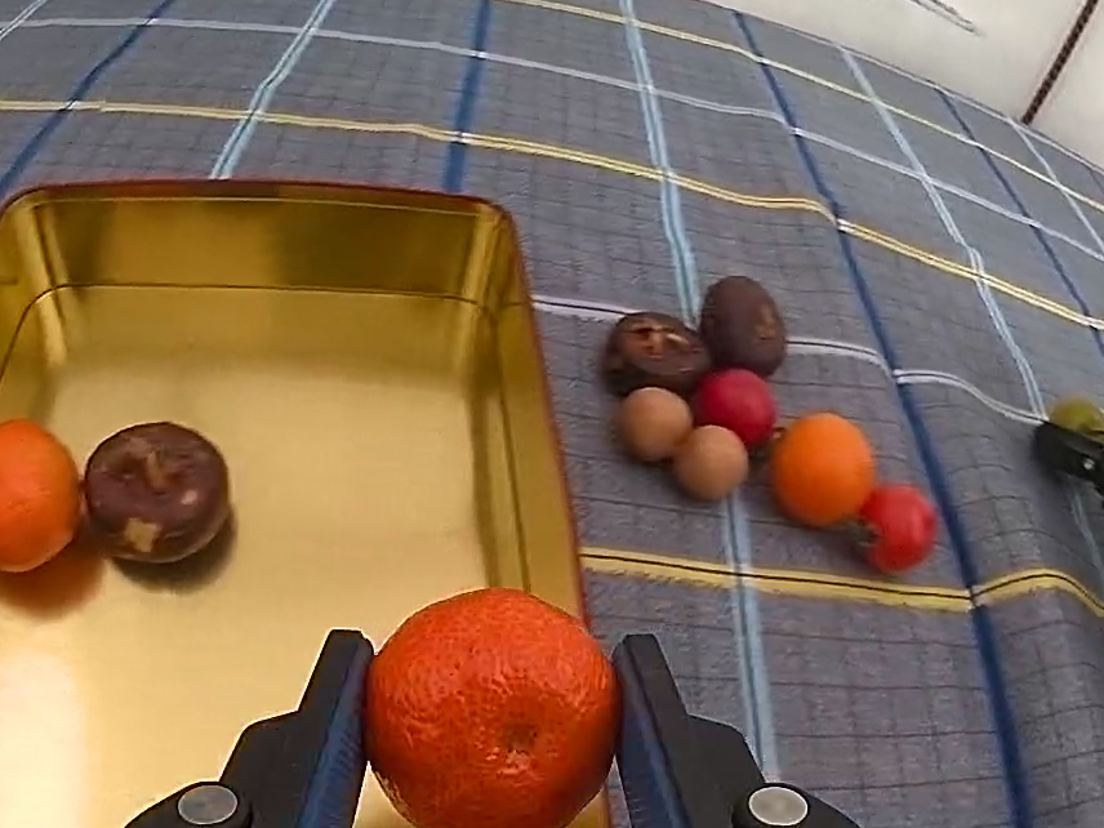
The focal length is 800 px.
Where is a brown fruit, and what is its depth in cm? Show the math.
Position in the image: (653, 351)
Edges: (604, 353), (707, 353)
Apparent size = 707 - 604 = 103 px
Physical size ≈ 3.7 cm
Depth = focal length * physical size / apparent size = 800 * 3.7 / 103 = 28.7 cm
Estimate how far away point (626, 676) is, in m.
0.105
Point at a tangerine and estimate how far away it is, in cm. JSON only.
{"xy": [488, 694], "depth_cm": 10.0}
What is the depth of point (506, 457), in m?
0.248
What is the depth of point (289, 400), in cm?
25.4
